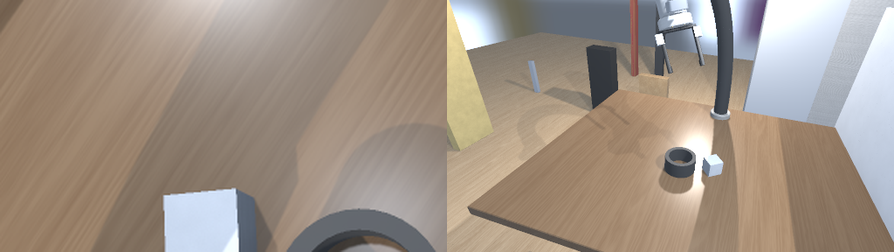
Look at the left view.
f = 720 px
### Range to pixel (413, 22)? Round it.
roughly 19 inches

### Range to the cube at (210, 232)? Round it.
roughly 17 inches

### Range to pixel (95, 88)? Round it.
roughly 21 inches

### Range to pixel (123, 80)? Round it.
roughly 21 inches

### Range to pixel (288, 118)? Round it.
roughly 19 inches

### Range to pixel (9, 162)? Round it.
roughly 21 inches

